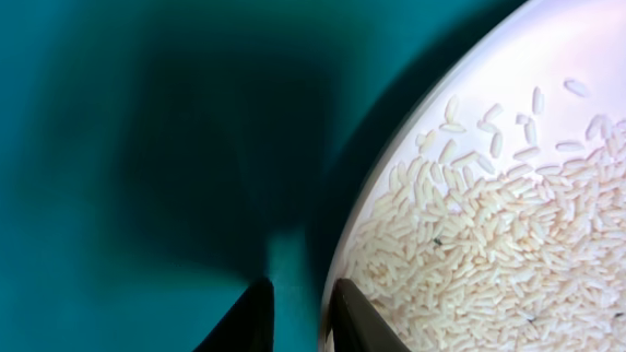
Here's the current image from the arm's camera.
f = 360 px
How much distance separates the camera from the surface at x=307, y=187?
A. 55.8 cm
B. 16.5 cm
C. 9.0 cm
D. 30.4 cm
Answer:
C
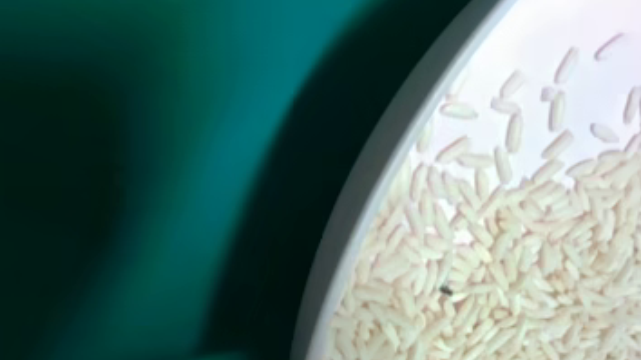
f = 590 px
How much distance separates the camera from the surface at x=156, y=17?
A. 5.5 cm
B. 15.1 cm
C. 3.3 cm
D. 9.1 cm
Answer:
D
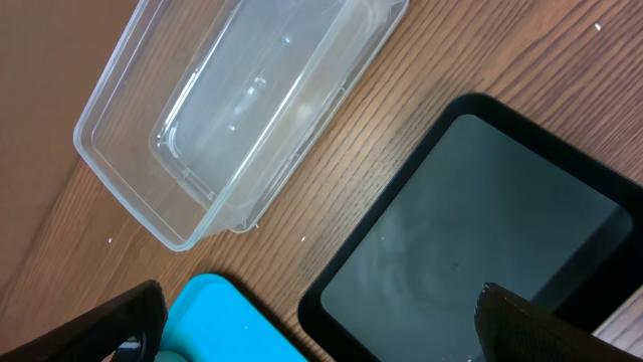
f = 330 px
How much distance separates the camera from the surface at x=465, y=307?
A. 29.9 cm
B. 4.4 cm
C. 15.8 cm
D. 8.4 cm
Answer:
A
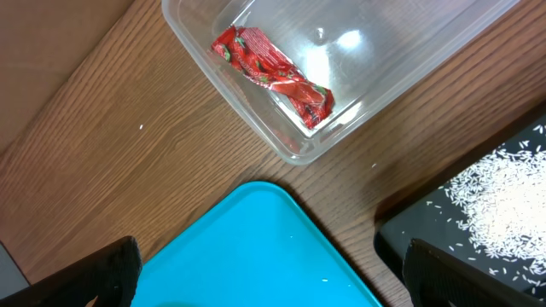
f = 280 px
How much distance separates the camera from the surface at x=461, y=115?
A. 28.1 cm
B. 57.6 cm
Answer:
A
